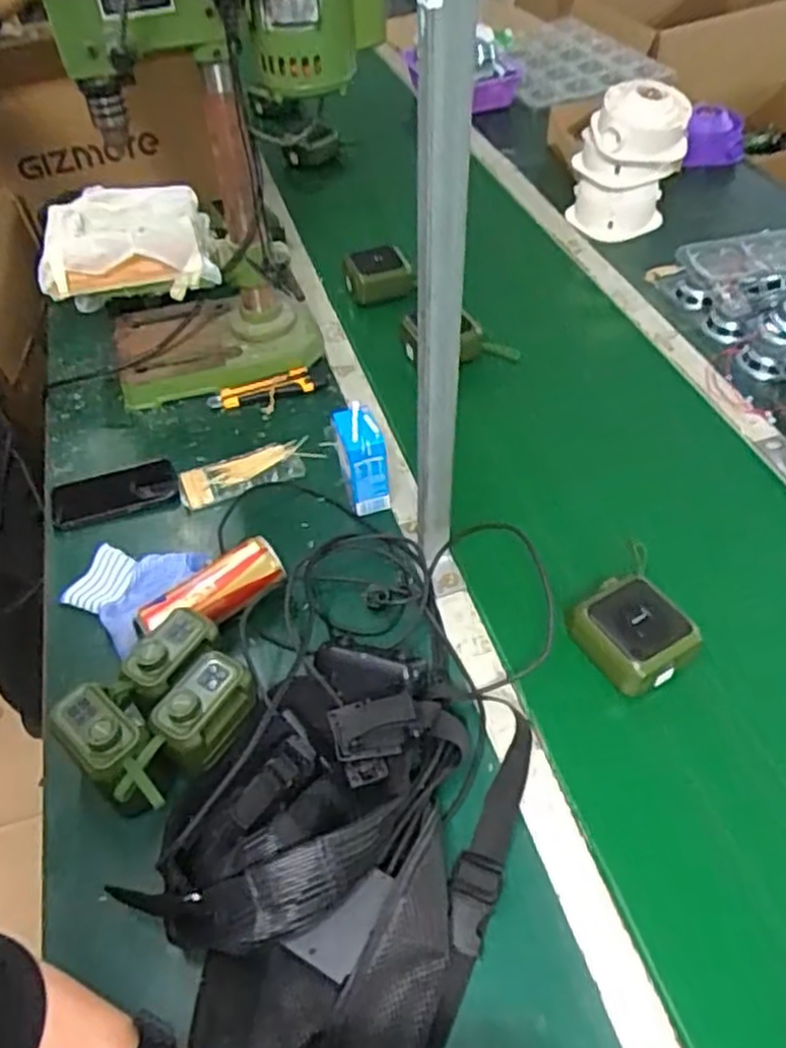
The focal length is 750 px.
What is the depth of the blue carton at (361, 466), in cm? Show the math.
Endpoints: (351, 403), (380, 512)
True size ≈ 12.7 cm
Size in pixels = √((380 − 351)² + (512 − 403)²) = 113 px
Distance from the camera = focal length × true size / size in pixels = 750 × 12.7 / 113 = 84.3 cm
